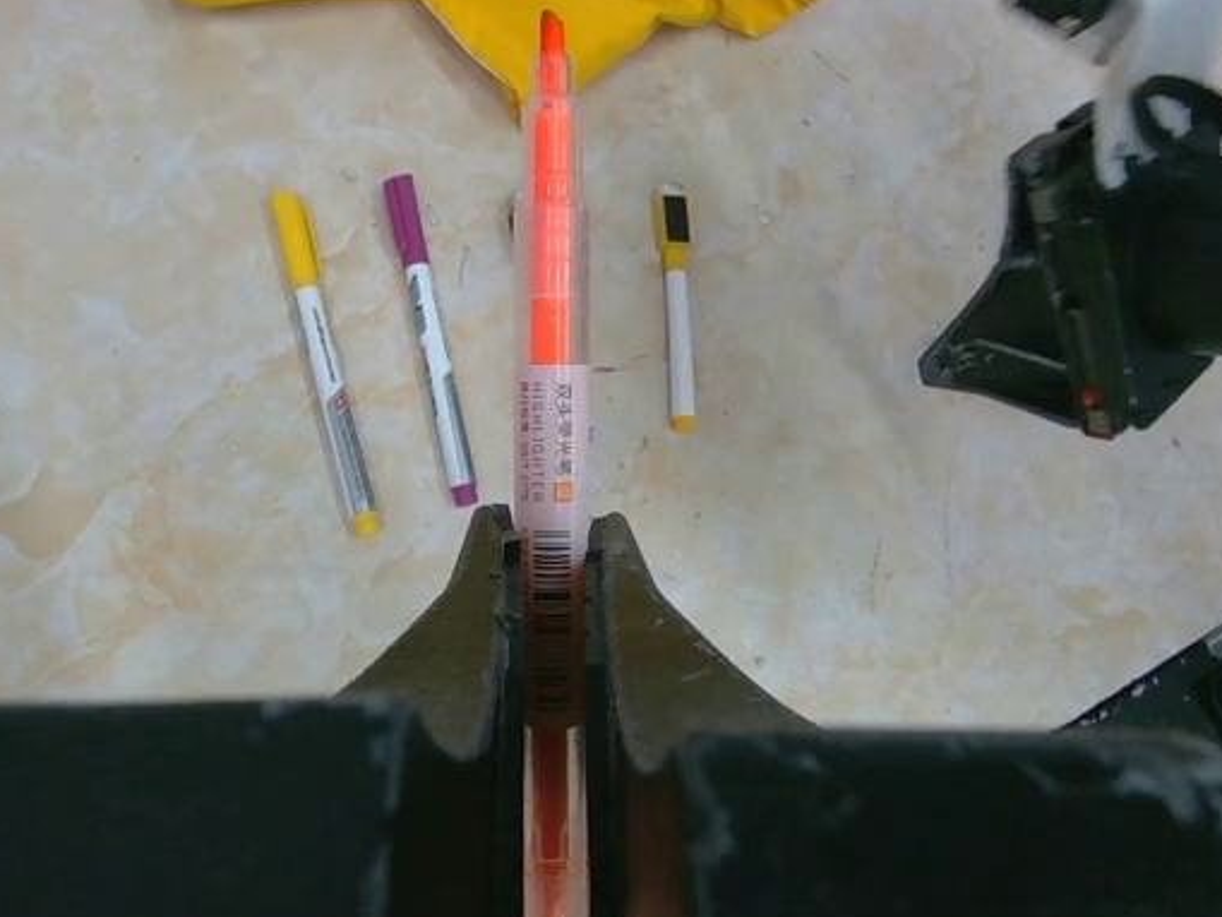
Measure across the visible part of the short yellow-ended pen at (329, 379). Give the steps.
Physical size ≈ 14.0 cm
Endpoints: (287, 192), (365, 536)
Apparent size = √((365 − 287)² + (536 − 192)²) = 353 px
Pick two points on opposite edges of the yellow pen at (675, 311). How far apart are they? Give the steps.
Physical size ≈ 11.1 cm
Endpoints: (671, 185), (679, 430)
Apparent size = √((679 − 671)² + (430 − 185)²) = 245 px
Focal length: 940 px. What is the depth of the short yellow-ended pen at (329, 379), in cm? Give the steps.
Distance from the camera = focal length × physical size / apparent size = 940 × 14.0 / 353 = 37.3 cm
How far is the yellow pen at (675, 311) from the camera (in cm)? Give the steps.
Distance from the camera = focal length × physical size / apparent size = 940 × 11.1 / 245 = 42.6 cm
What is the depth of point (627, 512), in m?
0.387
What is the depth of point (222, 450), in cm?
35.1
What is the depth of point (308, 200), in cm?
38.5
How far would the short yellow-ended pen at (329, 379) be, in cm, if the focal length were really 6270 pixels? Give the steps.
Distance from the camera = focal length × physical size / apparent size = 6270 × 14.0 / 353 = 248.7 cm
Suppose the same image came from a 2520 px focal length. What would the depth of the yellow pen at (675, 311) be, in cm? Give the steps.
Distance from the camera = focal length × physical size / apparent size = 2520 × 11.1 / 245 = 114.2 cm
